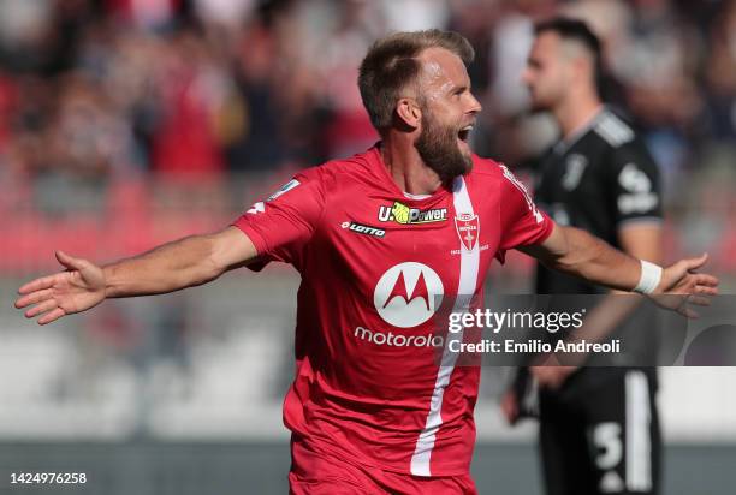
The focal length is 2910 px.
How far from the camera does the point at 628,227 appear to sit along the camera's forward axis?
1391cm

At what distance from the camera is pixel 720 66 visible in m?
29.6

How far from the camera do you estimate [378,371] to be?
35.9 feet

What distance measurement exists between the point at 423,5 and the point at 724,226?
6.65m

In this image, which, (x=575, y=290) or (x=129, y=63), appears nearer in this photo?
(x=575, y=290)

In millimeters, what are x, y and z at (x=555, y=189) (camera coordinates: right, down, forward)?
(937, -292, 14578)

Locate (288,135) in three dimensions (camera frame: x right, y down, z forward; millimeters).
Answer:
(-789, -1110, 28703)

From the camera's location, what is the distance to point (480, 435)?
2023 cm

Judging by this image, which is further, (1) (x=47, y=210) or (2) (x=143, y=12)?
(2) (x=143, y=12)

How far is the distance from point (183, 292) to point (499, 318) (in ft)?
25.2

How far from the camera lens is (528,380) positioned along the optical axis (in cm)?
1408

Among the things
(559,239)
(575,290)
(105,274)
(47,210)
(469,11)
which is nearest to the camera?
(105,274)

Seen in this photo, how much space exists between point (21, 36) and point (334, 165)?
2041cm

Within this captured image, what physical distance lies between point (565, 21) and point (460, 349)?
4885 mm

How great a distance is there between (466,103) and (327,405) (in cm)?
129

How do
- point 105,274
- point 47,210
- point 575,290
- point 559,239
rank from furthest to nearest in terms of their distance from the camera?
point 47,210 → point 575,290 → point 559,239 → point 105,274

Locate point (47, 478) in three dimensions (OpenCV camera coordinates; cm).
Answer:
(-172, 124, 1563)

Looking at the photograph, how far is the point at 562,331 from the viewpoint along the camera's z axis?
12758mm

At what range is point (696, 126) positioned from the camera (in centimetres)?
2914

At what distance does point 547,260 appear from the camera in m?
11.7

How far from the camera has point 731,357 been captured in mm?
16031

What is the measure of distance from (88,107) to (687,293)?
1708 centimetres

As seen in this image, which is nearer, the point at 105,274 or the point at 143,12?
the point at 105,274
